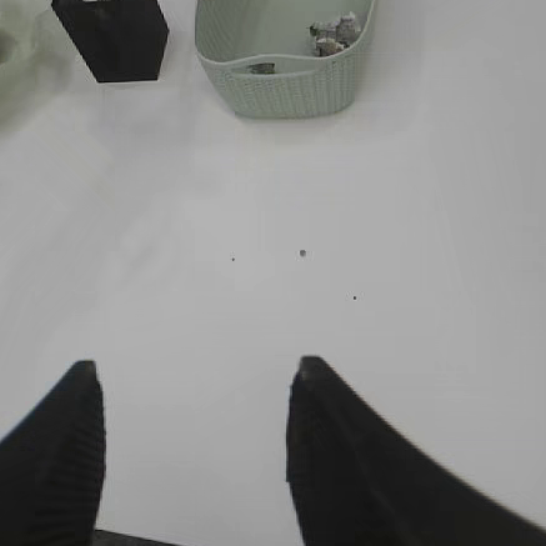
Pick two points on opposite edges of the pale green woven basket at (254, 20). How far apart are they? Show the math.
True size ≈ 14.8 cm
Edges: (196, 44), (366, 44)
Apparent size = 366 − 196 = 170 px
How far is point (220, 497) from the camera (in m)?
0.45
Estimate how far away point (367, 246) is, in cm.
50.7
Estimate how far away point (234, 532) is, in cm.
44.2
